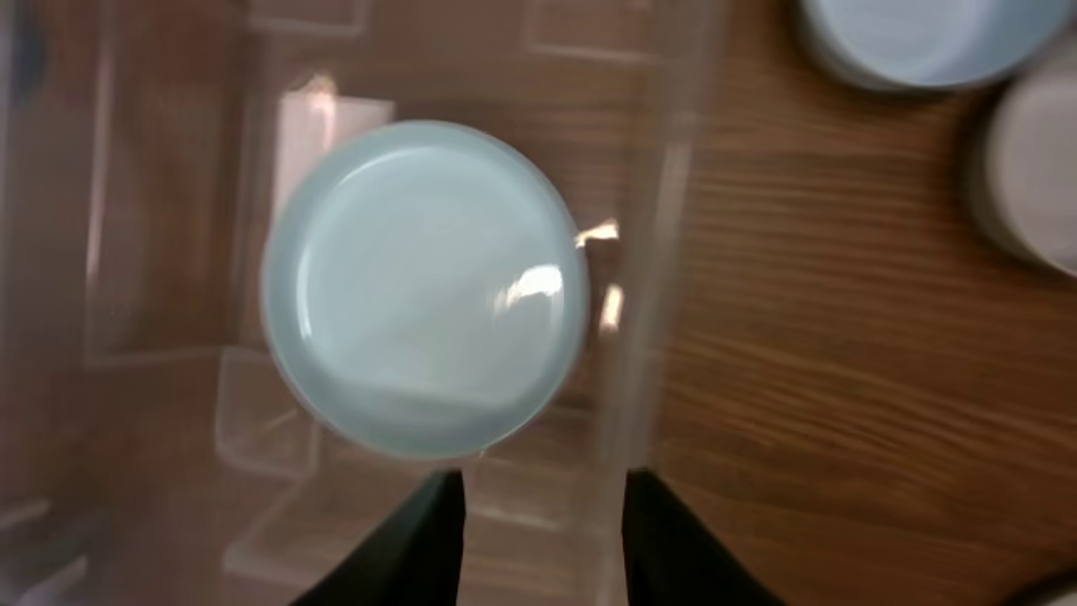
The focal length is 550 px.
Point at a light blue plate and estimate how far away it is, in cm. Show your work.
Pixel: (424, 275)
Opposite edges: (335, 427), (517, 154)
Size in the image = sqrt((517 - 335)^2 + (427 - 154)^2) = 328 px
Real size: about 18.7 cm
Distance = focal length * real size / size in the image = 550 * 18.7 / 328 = 31.4 cm
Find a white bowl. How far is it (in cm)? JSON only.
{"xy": [896, 44], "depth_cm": 28.9}
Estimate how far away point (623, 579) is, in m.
0.327
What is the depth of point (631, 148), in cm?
31.1
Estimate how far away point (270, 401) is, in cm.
35.3
